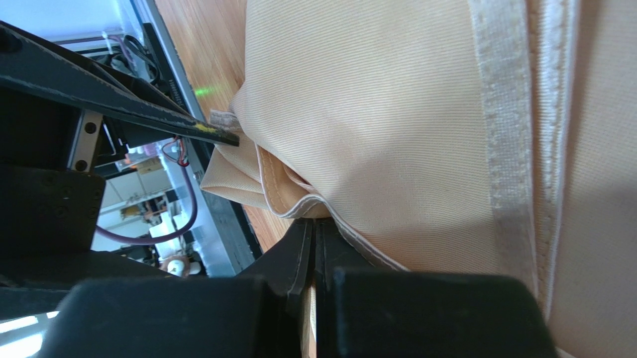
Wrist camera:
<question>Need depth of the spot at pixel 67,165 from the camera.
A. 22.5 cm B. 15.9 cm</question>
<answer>B</answer>
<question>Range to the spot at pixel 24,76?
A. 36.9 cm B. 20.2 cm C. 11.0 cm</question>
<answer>C</answer>
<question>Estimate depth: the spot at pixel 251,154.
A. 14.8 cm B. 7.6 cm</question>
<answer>A</answer>
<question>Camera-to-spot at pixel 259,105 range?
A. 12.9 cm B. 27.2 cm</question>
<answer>A</answer>
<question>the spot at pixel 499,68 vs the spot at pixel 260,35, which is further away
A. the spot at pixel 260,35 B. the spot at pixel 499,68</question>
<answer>A</answer>
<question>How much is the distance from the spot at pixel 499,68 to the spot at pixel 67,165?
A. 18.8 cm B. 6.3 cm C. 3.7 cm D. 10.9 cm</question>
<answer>A</answer>
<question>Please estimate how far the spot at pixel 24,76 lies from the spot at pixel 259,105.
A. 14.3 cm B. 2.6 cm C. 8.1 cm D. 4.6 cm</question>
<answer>C</answer>
